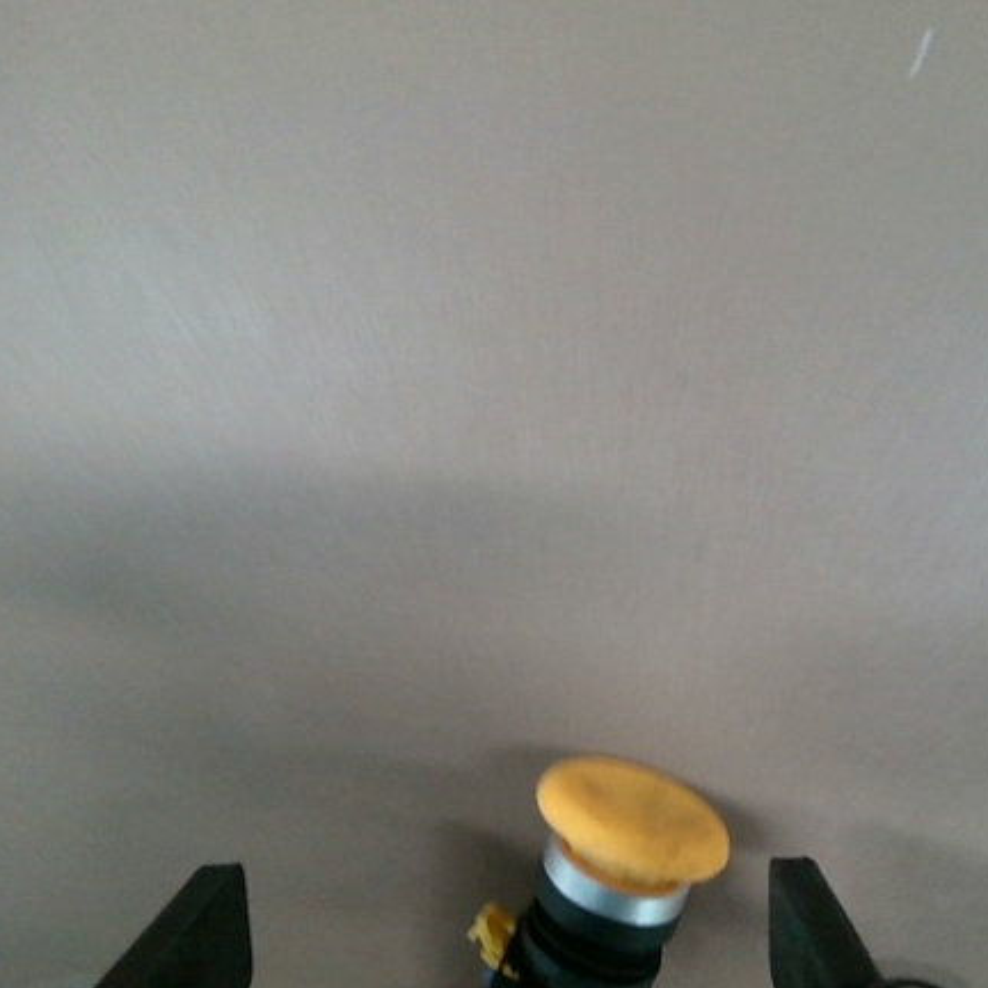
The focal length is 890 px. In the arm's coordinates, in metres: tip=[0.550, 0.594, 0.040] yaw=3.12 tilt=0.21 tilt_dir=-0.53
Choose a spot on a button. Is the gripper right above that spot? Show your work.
Button: at (609, 904)
Spot straight below the gripper: (542, 822)
Error right in the image ≈ 0.017 m
Error up in the image ≈ -0.007 m
Image right, in the arm's axes = (cos(yaw), sin(yaw)) = (cos(3.12), sin(3.12)) = (-1.000, 0.022)
Image up, in the arm's axes = (-sin(yaw), cos(yaw)) = (-0.022, -1.000)
Move = error right · image right + error up · image up = 0.017 · (-1.000, 0.022) + (-0.007) · (-0.022, -1.000) = (-0.017, 0.007) m
Target = tip + move = (0.550, 0.594) + (-0.017, 0.007) = (0.533, 0.601) m
Length of the move = √((-0.017)² + 0.007²) = 0.018 m
Lined up (within 0.02 m)? 0.018 < 0.02, so yes
